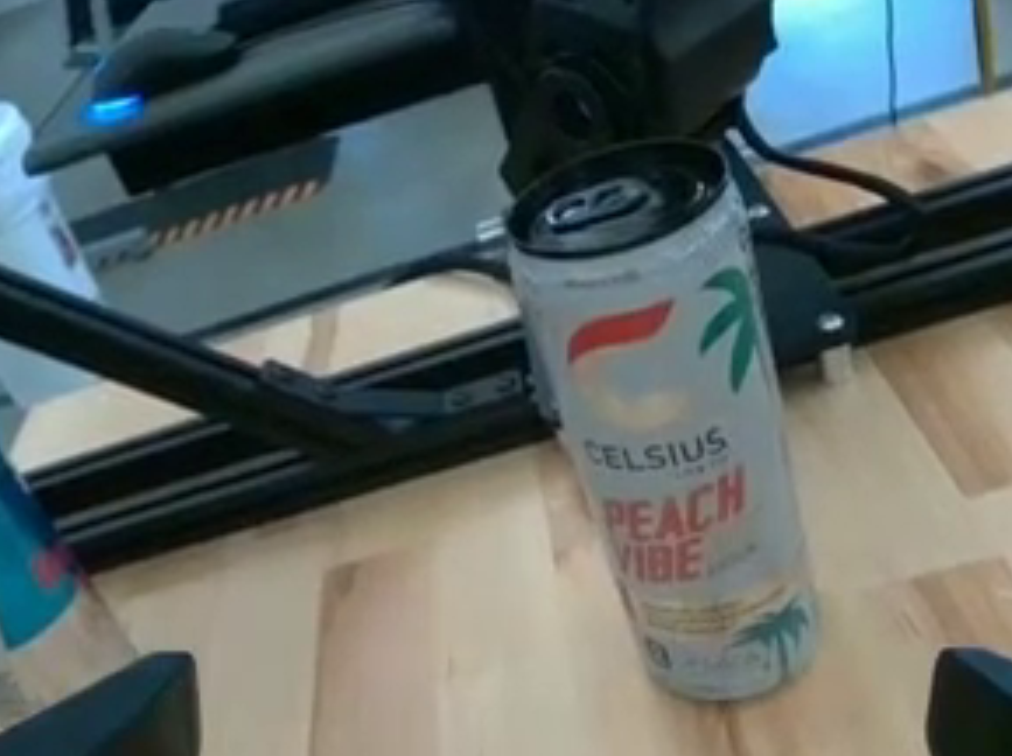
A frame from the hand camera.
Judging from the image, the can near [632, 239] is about 6.2 inches long.
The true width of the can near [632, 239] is 2.1 inches.
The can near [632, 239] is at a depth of 9.9 inches.
